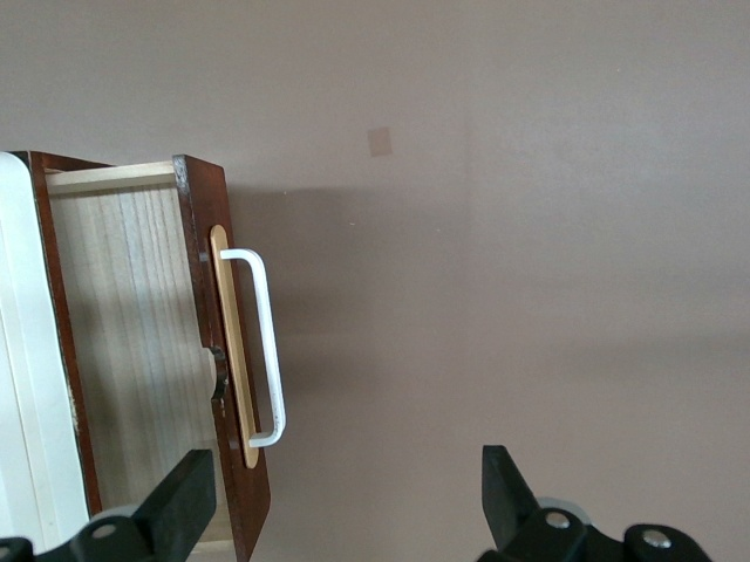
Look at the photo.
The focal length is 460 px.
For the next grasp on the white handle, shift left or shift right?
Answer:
To reach the white handle, the hand has to go left.
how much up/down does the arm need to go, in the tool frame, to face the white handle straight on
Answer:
In the end effector frame, the vertical misalignment between the approach axis and the white handle is 10.7 centimeters down.
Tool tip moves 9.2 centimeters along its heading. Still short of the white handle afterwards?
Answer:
Yes
